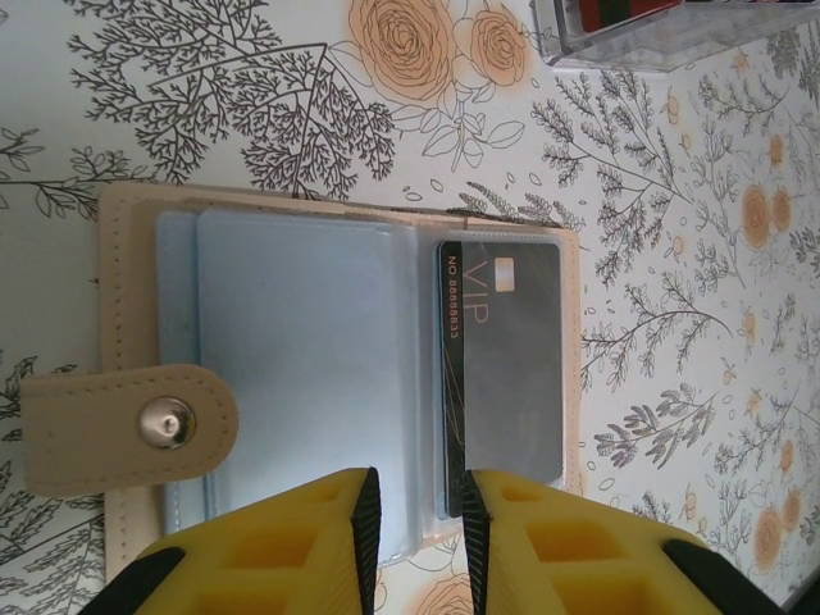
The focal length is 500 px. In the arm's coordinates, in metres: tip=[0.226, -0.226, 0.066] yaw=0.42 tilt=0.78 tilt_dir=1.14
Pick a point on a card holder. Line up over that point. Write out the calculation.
Card holder: at (294, 333)
Spot straight below the gripper: (324, 447)
Error right in the image ≈ -0.008 m
Error up in the image ≈ 0.029 m
Image right, in the arm's axes = (cos(yaw), sin(yaw)) = (cos(0.42), sin(0.42)) = (0.913, 0.408)
Image up, in the arm's axes = (-sin(yaw), cos(yaw)) = (-0.408, 0.913)
Move = error right × image right + error up × image up = -0.008 × (0.913, 0.408) + 0.029 × (-0.408, 0.913) = (-0.019, 0.023) m
Goal = tip + move = (0.226, -0.226) + (-0.019, 0.023) = (0.207, -0.203) m
Length of the move = √((-0.019)² + 0.023²) = 0.030 m
Lined up before the move (within 0.02 m)? 0.030 ≥ 0.02, so no
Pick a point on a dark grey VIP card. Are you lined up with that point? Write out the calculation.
Dark grey VIP card: at (511, 358)
Spot straight below the gripper: (324, 447)
Error right in the image ≈ 0.068 m
Error up in the image ≈ 0.019 m
Image right, in the arm's axes = (cos(yaw), sin(yaw)) = (cos(0.42), sin(0.42)) = (0.913, 0.408)
Image up, in the arm's axes = (-sin(yaw), cos(yaw)) = (-0.408, 0.913)
Move = error right × image right + error up × image up = 0.068 × (0.913, 0.408) + 0.019 × (-0.408, 0.913) = (0.054, 0.045) m
Goal = tip + move = (0.226, -0.226) + (0.054, 0.045) = (0.280, -0.181) m
Length of the move = √(0.054² + 0.045²) = 0.070 m
Lined up (within 0.02 m)? 0.070 ≥ 0.02, so no
